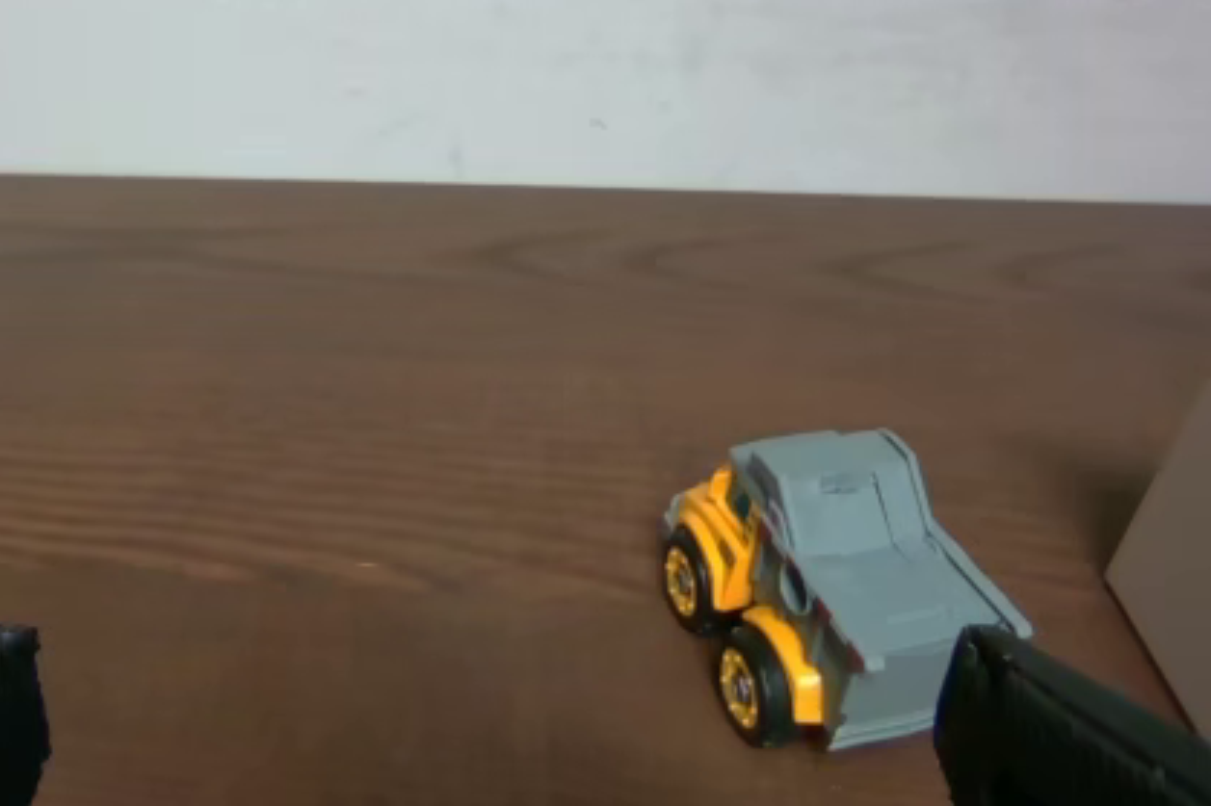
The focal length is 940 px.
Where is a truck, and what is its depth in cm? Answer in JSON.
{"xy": [833, 590], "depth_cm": 24.2}
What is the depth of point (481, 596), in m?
0.324
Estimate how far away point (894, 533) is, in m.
0.253
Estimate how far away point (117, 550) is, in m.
0.343
